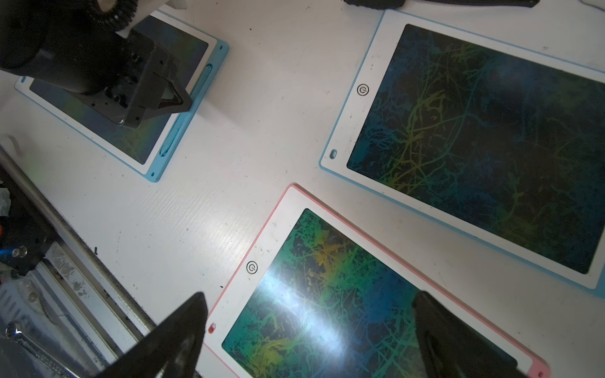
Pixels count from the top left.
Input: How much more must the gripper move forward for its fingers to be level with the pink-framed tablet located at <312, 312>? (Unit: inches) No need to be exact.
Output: ~3 in.
